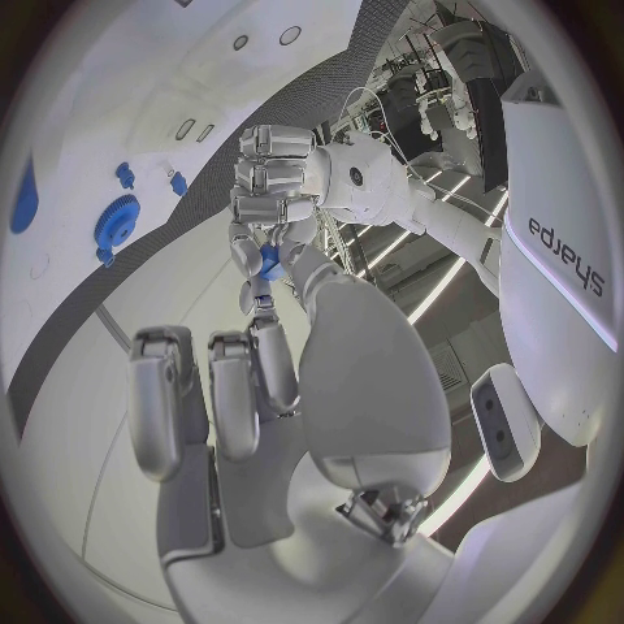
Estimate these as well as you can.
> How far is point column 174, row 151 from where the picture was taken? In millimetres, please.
130 millimetres
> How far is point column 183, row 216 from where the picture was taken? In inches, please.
13.0 inches
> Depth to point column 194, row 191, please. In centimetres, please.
27.4 centimetres
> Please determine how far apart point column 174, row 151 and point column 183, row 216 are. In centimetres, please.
24.8 centimetres
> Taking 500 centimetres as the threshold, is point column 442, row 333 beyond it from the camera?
No
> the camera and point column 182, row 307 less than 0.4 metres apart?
No
